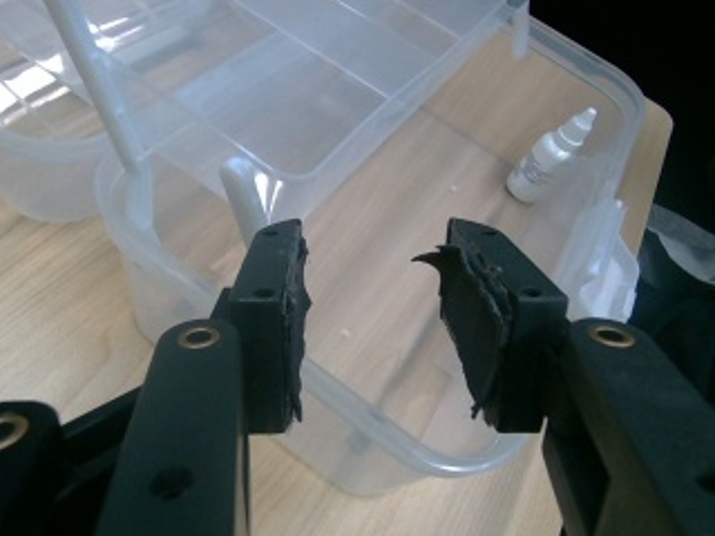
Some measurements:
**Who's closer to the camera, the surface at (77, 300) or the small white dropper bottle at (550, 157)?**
The surface at (77, 300).

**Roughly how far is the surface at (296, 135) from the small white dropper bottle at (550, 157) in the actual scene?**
19.0 centimetres.

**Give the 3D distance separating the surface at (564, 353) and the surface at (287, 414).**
4.7 centimetres.

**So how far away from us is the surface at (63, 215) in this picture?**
26.4 centimetres.

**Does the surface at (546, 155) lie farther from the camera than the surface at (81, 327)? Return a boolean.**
True

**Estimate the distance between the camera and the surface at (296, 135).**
36.7 centimetres.

